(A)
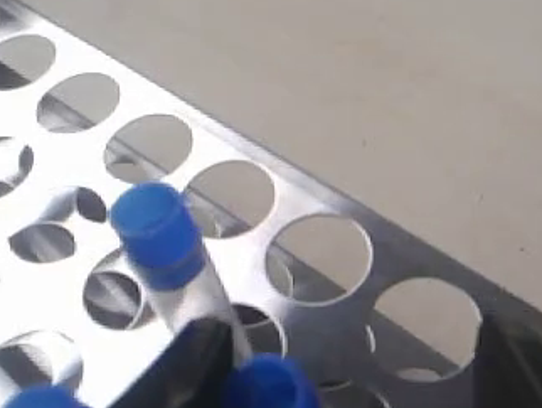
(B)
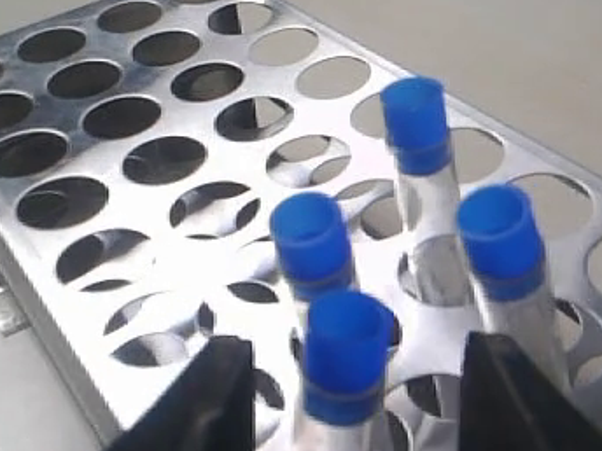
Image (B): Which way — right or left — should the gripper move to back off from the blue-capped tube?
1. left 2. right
1

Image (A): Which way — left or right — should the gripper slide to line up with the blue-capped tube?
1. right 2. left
2

